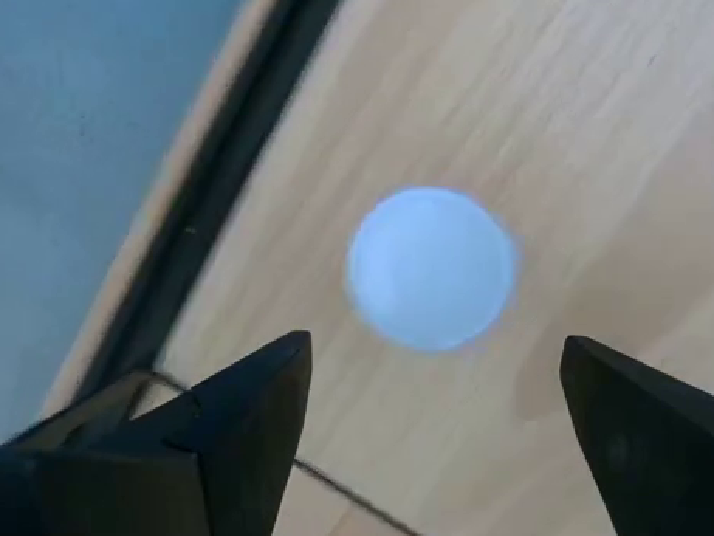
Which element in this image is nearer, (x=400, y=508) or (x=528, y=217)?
(x=528, y=217)

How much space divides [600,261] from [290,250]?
0.290 ft

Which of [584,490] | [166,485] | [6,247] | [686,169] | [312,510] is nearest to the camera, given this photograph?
[166,485]

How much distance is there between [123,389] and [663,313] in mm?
161

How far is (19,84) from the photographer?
799 millimetres

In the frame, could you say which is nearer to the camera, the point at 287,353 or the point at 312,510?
the point at 287,353

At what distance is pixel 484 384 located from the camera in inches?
5.75

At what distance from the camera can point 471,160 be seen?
0.135 metres

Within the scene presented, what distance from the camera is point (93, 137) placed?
0.787m

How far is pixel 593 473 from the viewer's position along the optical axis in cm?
8.9

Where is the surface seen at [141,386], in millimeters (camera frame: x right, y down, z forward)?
(-72, 40, 173)

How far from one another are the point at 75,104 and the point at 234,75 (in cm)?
74.7

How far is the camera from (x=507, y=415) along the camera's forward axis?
14.6 centimetres

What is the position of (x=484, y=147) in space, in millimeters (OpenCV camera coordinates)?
(35, -33, 134)

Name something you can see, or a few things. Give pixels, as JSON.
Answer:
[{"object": "medicine bottle", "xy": [432, 270]}]

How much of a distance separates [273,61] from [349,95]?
3.2cm

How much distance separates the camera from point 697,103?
120 millimetres

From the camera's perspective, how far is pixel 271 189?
149 millimetres
